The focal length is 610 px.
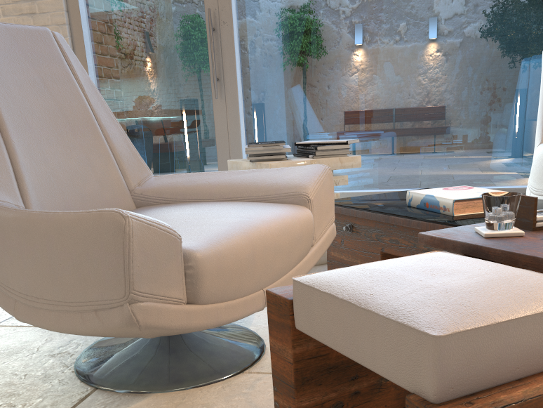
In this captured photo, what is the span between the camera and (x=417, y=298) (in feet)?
2.89

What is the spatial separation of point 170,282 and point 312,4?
296 centimetres

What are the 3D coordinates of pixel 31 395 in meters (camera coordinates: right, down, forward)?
(-0.65, 0.51, 1.61)

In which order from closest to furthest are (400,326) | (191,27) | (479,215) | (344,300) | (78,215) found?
(400,326) → (344,300) → (78,215) → (479,215) → (191,27)

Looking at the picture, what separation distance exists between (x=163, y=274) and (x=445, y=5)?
3005 millimetres

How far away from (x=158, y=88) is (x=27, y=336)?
7.94 ft

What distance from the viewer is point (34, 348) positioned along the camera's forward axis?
2.00 metres

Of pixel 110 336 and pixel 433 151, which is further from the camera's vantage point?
pixel 433 151

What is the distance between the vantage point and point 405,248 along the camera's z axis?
2.18 meters

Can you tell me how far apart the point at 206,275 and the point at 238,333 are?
0.57 meters

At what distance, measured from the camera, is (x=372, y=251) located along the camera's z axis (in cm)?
236

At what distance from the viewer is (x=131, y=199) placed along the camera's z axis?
6.96ft

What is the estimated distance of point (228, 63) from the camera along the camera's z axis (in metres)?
4.04

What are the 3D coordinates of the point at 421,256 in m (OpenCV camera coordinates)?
(0.28, 0.10, 1.14)

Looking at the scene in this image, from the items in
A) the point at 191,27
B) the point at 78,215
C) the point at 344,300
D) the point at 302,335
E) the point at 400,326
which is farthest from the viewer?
the point at 191,27

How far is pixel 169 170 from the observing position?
430 cm

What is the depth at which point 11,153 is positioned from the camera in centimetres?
180

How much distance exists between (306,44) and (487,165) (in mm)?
1319

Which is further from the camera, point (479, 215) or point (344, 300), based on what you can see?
point (479, 215)

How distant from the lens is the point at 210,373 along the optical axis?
1650mm

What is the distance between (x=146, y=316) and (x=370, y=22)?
302cm

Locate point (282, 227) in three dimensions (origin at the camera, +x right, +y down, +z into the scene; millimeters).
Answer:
(30, 67, 1717)

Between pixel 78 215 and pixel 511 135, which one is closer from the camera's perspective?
pixel 78 215
